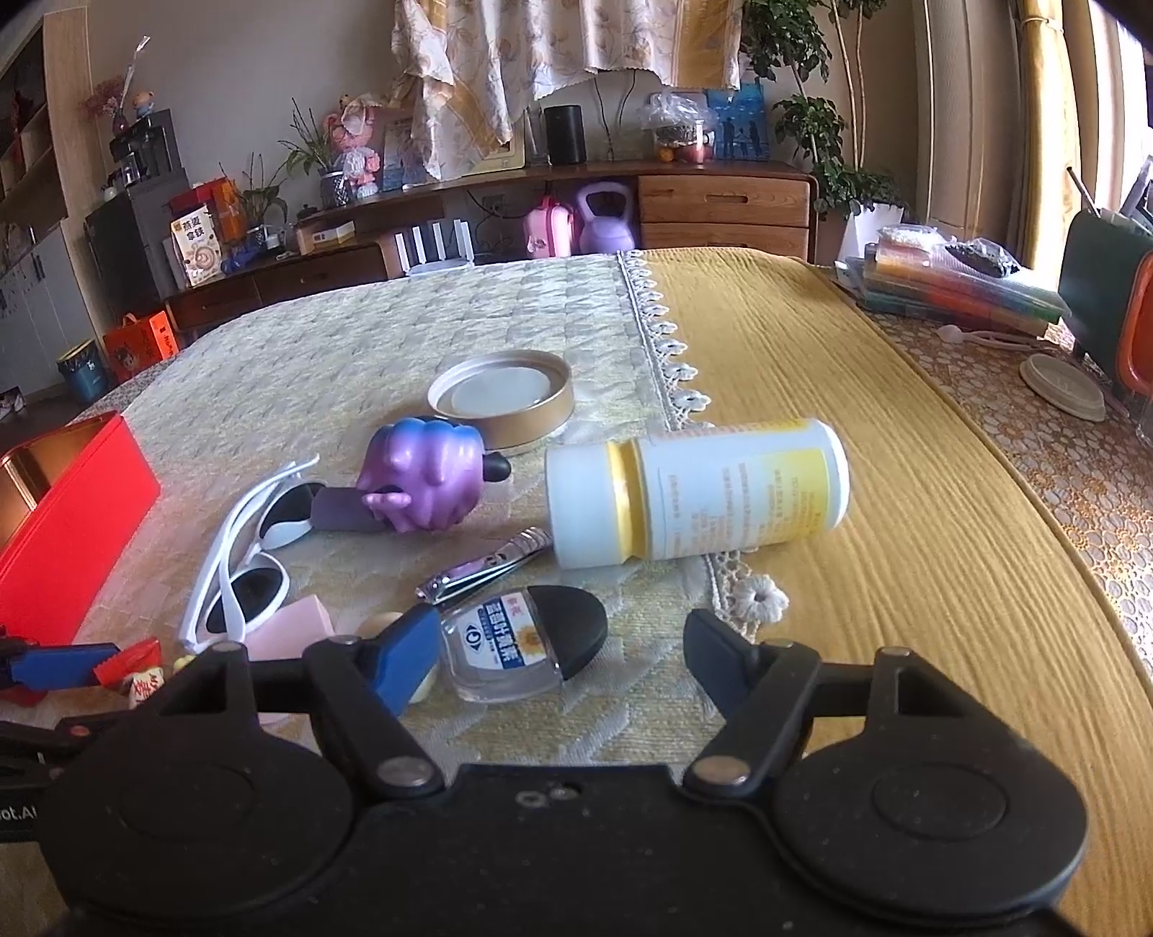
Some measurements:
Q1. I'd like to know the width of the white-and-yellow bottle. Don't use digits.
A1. Four centimetres

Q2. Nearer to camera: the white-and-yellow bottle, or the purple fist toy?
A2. The white-and-yellow bottle

